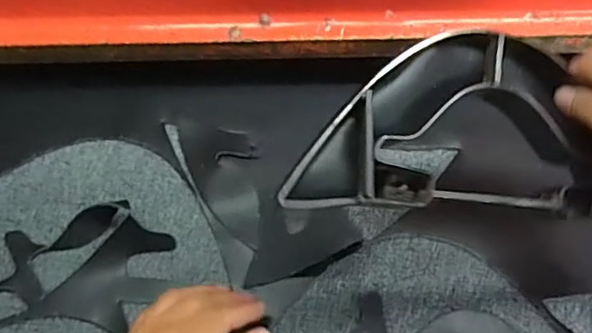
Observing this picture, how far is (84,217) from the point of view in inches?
18.60

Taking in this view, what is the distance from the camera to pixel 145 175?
50.9 cm

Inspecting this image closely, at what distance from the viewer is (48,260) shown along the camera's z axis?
0.469 m

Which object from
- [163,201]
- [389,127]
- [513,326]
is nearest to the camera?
[389,127]

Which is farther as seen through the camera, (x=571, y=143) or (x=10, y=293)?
(x=10, y=293)

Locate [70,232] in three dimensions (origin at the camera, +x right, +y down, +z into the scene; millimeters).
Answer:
(-180, 53, 471)

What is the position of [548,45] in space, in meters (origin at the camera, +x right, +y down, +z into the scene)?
(0.220, -0.105, 0.492)

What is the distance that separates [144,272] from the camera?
1.528 ft

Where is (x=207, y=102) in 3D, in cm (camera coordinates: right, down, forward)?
(-8.1, -5.8, 53.1)

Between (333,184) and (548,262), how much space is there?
0.236 m

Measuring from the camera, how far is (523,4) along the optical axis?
0.479 metres

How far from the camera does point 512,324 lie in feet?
1.424

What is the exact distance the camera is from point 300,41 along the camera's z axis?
49.3 cm

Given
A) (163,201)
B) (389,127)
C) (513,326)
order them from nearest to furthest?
(389,127), (513,326), (163,201)

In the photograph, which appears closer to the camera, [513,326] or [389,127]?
[389,127]

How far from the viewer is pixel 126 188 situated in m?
0.503

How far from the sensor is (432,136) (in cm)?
50.8

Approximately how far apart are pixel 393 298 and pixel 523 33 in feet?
0.833

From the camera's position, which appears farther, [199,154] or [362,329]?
[199,154]

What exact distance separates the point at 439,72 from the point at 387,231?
161mm

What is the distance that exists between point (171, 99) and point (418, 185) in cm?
28.0

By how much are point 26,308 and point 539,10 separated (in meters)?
0.479

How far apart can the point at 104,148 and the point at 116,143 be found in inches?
0.42
